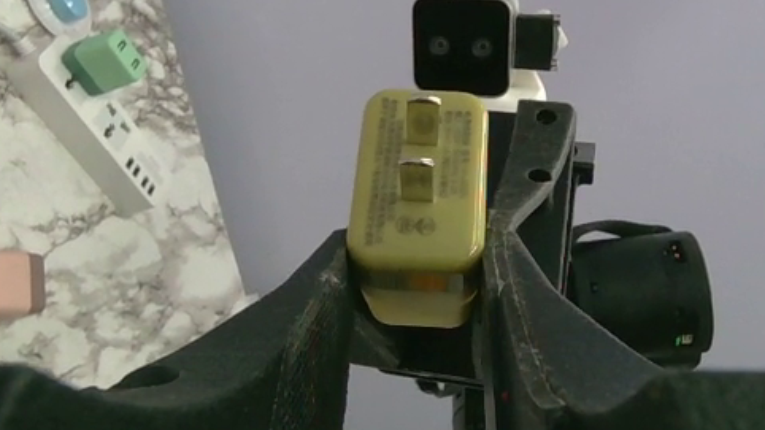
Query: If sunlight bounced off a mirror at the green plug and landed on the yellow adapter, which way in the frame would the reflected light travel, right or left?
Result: right
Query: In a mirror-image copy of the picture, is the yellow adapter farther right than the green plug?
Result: no
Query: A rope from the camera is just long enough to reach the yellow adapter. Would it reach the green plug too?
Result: no
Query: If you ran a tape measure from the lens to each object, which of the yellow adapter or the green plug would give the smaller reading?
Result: the yellow adapter
